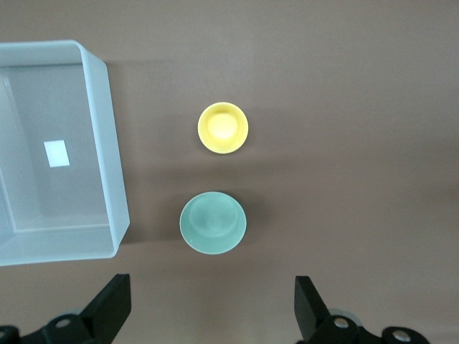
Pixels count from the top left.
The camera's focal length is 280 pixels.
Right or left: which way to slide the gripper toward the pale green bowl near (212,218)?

left

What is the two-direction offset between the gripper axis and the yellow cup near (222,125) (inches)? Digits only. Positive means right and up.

(-0.2, 4.8)

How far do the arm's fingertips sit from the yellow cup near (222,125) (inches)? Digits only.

14.1

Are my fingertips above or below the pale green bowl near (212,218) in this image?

below

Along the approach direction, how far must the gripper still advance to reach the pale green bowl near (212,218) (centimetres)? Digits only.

37.8

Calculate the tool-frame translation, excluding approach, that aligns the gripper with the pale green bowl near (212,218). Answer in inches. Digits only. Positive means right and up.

(-1.1, -2.2)

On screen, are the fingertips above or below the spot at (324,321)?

above

